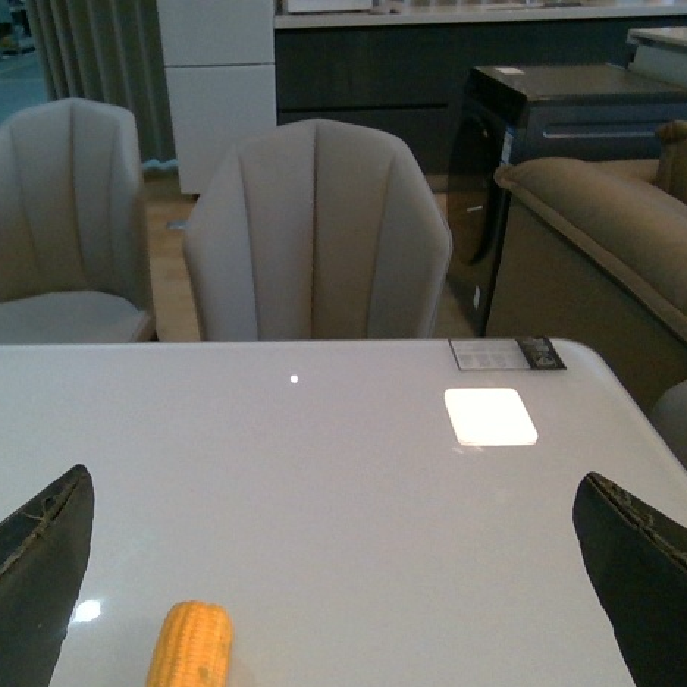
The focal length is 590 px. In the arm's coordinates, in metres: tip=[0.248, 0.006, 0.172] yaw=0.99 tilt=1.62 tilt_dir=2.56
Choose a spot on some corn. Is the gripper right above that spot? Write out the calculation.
Corn: pixel (190, 655)
Where the gripper would land: below the picture
Gap right in the picture ≈ -0.078 m
Gap up in the picture ≈ 0.161 m
Picture right, in the arm's axes = (cos(yaw), sin(yaw)) = (cos(0.99), sin(0.99)) = (0.549, 0.836)
Picture up, in the arm's axes = (-sin(yaw), cos(yaw)) = (-0.836, 0.549)
Move = gap right * picture right + gap up * picture up = -0.078 * (0.549, 0.836) + 0.161 * (-0.836, 0.549) = (-0.177, 0.023) m
Target = tip + move = (0.248, 0.006) + (-0.177, 0.023) = (0.071, 0.029) m
Distance to move = sqrt((-0.177)^2 + 0.023^2) = 0.178 m
Lined up (within 0.02 m)? 0.178 >= 0.02, so no
